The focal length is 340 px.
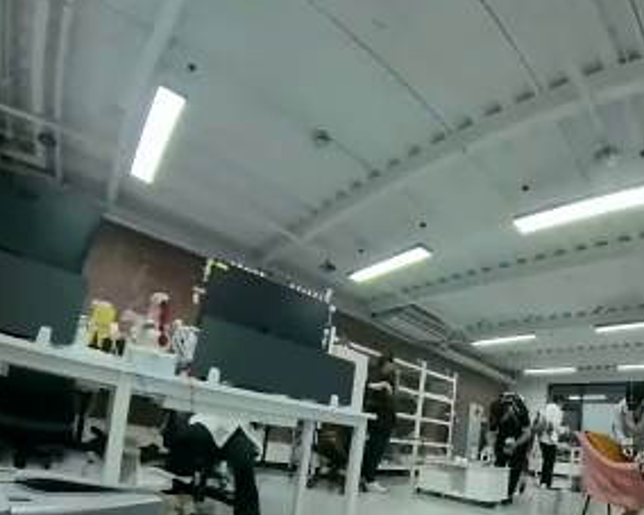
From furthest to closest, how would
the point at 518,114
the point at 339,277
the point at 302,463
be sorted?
the point at 339,277 > the point at 518,114 > the point at 302,463

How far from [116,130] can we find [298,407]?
10.422 ft

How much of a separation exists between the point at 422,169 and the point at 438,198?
649mm

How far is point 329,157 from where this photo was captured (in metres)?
3.175

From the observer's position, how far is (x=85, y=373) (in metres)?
1.081

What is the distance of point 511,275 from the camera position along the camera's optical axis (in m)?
3.798

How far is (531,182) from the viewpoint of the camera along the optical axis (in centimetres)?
271.1

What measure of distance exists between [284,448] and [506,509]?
3041mm

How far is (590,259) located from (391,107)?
259.7 cm

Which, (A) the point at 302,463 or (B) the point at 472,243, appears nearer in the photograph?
(A) the point at 302,463

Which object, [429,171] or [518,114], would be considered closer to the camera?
[518,114]

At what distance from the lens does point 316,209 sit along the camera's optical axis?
3910 mm

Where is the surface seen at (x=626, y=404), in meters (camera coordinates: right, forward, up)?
(2.614, 2.010, -1.100)

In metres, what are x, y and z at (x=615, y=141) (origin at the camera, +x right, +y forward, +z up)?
(2.057, 2.044, 1.031)

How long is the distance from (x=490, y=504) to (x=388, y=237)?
3.268 m

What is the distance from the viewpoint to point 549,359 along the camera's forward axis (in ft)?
14.118

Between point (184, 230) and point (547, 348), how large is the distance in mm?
5484

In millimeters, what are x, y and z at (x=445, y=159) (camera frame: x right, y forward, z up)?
(897, 2567, 774)

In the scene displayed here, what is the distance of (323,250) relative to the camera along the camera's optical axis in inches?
181.13

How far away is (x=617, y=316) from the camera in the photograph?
3779 mm

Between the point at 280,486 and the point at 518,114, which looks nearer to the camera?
the point at 518,114

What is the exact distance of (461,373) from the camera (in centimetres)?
482.2

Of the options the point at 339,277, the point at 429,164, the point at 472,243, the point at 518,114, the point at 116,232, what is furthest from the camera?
the point at 339,277
